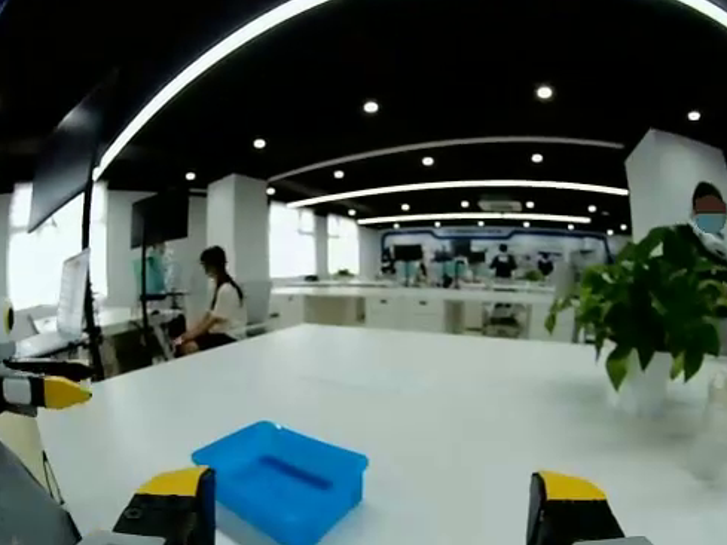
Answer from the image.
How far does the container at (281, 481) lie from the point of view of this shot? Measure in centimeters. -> The camera is 29.6 centimeters from the container at (281, 481).
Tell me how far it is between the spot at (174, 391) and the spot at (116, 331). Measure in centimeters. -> About 158.9 centimeters.
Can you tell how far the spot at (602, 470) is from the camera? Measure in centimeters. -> The camera is 25.2 centimeters from the spot at (602, 470).
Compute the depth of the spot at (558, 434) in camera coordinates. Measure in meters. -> 0.366 meters, roughly.
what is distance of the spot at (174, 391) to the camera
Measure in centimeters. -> Looks like 56.5 centimeters.
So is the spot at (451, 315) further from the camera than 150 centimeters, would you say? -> Yes
